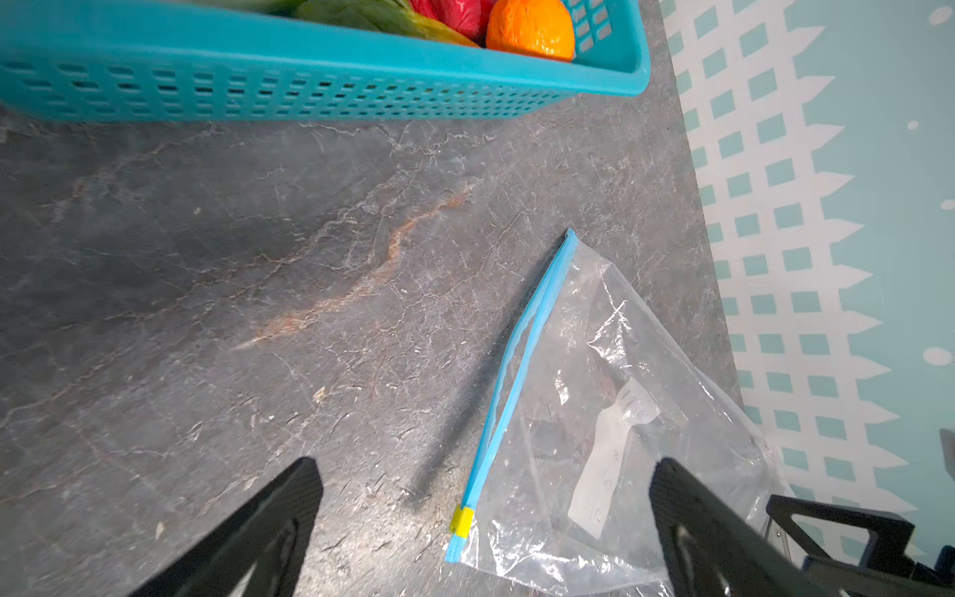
- camera range to the teal plastic lattice basket at (x=94, y=58): 3.2 in
- the teal plastic lattice basket at (x=94, y=58) left-right relation to gripper: left
- the teal plastic lattice basket at (x=94, y=58) height off gripper centerline, wrist view: up by 3.9 in
